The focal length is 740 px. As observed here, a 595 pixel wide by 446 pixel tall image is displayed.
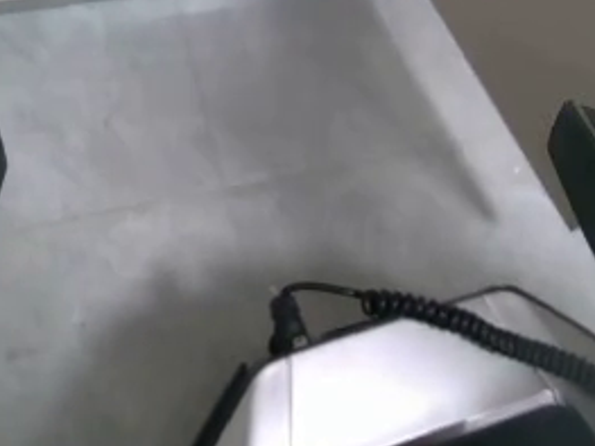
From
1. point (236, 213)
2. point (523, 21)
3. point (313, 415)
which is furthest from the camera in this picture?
point (236, 213)

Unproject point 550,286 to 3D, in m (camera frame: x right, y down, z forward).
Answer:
(0.303, 0.074, 0.931)

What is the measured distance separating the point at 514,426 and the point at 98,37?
1.988 ft

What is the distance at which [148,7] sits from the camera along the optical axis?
0.880 metres

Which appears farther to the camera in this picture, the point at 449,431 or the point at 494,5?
the point at 494,5

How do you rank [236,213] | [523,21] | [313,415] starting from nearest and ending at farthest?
[313,415]
[523,21]
[236,213]

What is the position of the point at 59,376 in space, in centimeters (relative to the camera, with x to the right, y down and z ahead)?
(-24.1, 15.6, 74.8)

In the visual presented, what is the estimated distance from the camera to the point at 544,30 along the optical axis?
699 millimetres

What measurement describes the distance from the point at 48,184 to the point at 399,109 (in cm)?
44.1

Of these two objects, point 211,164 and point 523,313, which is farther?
point 211,164

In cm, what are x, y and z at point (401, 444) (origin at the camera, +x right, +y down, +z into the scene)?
(7.8, 16.8, 58.8)

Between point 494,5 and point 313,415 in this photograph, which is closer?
point 313,415

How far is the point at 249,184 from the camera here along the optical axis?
2.840 feet

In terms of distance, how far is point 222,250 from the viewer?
2.733ft

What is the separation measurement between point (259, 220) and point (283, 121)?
0.133 meters

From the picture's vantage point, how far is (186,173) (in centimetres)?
84.9

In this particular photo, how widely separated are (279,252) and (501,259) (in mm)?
275

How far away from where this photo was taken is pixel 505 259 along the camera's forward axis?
926mm

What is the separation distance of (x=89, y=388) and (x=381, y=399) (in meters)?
0.324

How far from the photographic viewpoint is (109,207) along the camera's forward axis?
0.813 metres

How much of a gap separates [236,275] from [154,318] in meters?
0.102

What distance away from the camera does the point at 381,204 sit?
0.902m

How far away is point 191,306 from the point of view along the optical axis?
2.639 feet
